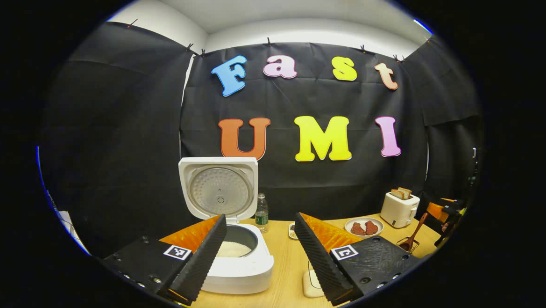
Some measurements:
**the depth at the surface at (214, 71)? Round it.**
84 centimeters

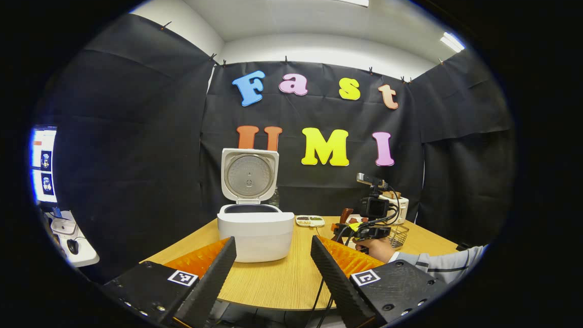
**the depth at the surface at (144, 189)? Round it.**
55 centimeters

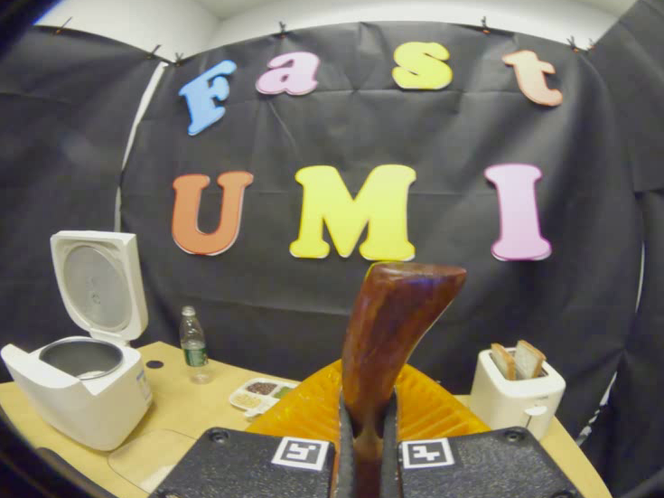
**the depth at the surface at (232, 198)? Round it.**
89 centimeters

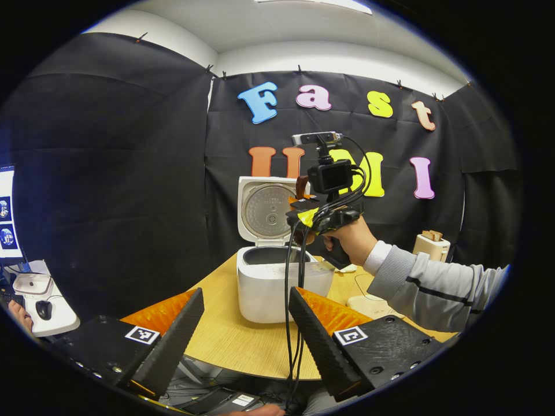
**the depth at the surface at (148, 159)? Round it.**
65 centimeters

